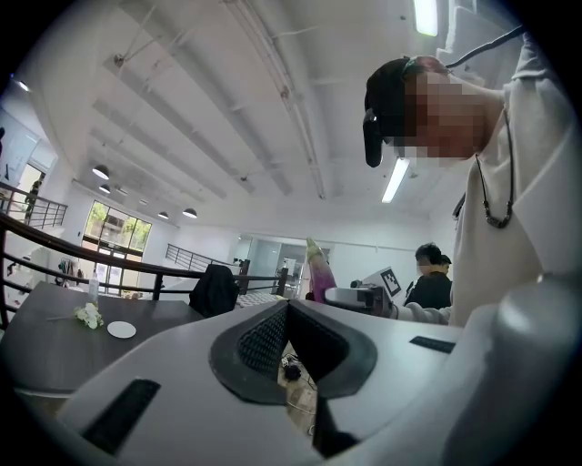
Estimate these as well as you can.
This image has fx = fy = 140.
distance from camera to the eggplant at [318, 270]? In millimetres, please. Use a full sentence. From the viewpoint of this photo, the eggplant at [318, 270] is 233 mm away.
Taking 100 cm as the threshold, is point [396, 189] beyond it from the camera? Yes.
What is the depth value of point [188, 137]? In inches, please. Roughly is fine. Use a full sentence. From where the picture was taken, point [188, 137] is about 96 in away.
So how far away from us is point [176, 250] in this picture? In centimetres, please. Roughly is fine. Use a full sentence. The z-distance from the camera to point [176, 250] is 559 cm.
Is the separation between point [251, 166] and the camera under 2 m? No.
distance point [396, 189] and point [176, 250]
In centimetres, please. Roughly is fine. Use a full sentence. Point [176, 250] lies at a distance from point [396, 189] of about 827 cm.
